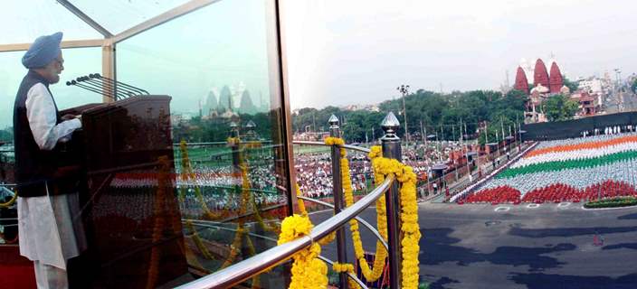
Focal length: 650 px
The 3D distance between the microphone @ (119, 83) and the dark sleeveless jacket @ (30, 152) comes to 2 feet.
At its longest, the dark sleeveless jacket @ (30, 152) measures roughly 2 feet.
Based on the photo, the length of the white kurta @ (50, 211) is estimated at 4 feet.
